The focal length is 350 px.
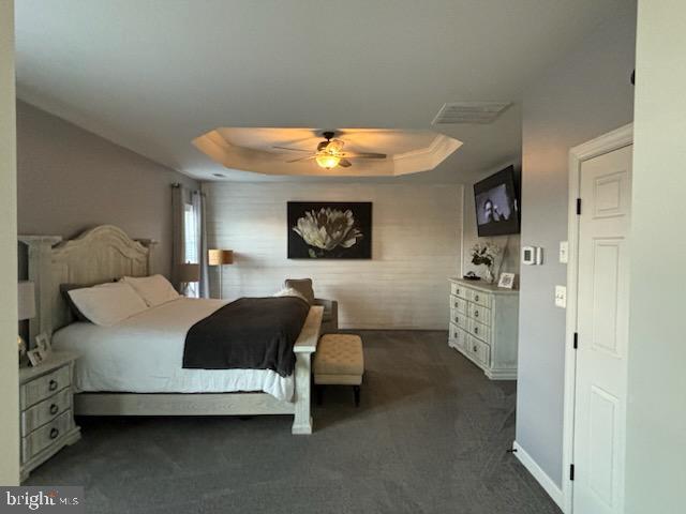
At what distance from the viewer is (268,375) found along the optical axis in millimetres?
2756

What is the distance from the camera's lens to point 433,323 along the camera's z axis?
601 cm

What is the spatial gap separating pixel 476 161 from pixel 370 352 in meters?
2.82

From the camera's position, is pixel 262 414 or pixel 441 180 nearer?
pixel 262 414

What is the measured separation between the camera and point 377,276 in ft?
19.7

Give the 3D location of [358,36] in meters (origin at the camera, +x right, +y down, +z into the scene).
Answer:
(0.08, -1.13, 1.80)

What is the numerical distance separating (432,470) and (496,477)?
402mm

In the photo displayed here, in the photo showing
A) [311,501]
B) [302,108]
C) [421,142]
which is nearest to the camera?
[311,501]

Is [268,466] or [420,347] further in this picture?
[420,347]

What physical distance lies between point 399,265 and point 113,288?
4125 millimetres

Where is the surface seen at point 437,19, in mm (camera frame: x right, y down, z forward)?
(447, -1120, 1661)

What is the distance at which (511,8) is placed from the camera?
1.58 m

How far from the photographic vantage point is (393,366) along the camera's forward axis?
4.24 m

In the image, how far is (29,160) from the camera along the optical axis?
107 inches

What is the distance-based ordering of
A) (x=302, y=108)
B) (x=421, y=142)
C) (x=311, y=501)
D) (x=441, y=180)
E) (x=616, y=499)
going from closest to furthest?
(x=616, y=499)
(x=311, y=501)
(x=302, y=108)
(x=421, y=142)
(x=441, y=180)

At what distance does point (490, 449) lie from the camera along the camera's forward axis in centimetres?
257

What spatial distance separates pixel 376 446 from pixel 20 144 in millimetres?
3485

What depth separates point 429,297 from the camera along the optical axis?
19.7 feet

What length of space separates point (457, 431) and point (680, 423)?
2407 mm

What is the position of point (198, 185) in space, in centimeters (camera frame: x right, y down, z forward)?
(-240, -119, 586)

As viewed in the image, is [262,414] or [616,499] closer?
[616,499]

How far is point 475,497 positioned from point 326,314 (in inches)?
121

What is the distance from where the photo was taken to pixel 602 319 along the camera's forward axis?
5.75 ft
